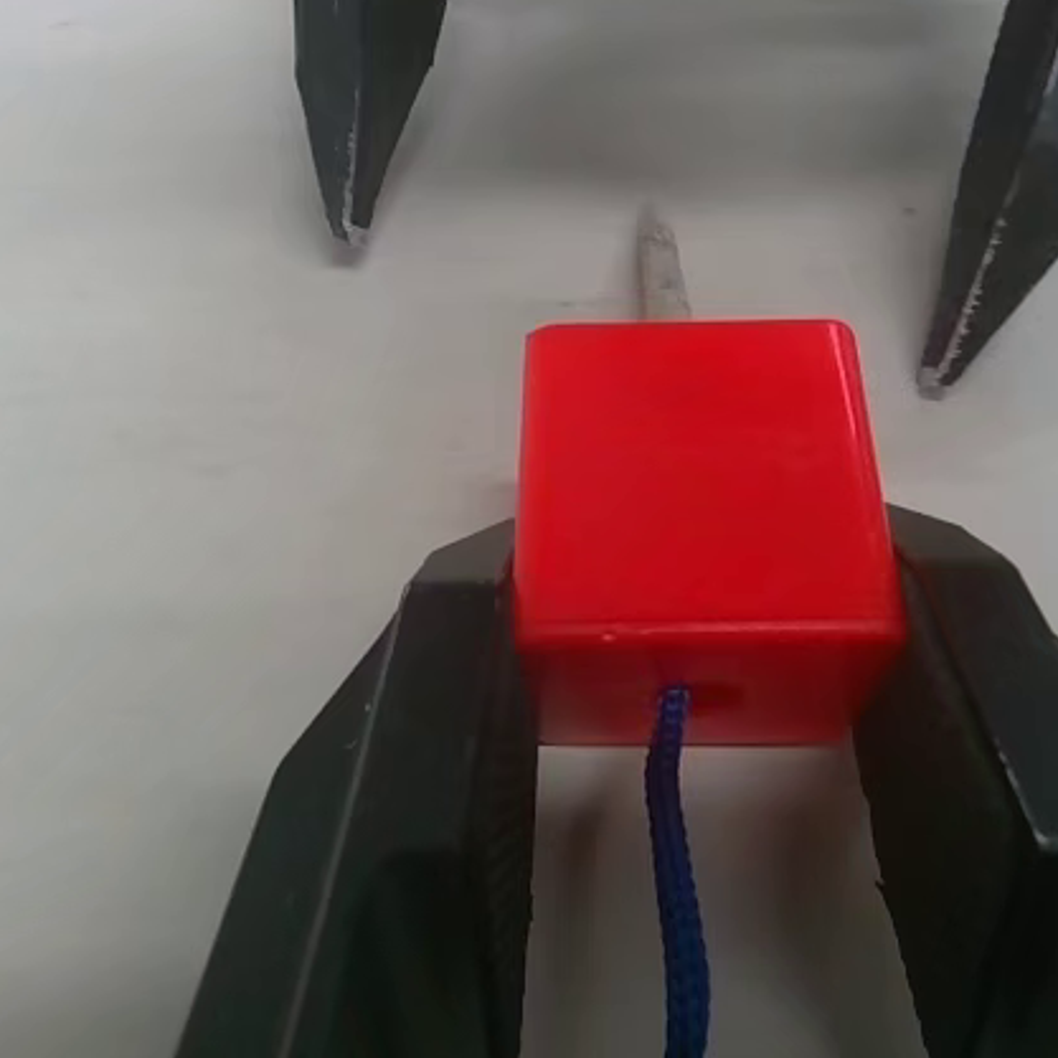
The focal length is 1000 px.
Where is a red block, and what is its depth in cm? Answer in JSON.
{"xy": [704, 493], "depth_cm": 7.8}
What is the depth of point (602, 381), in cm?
8.5
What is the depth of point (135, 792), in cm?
9.6
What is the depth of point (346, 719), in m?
0.067
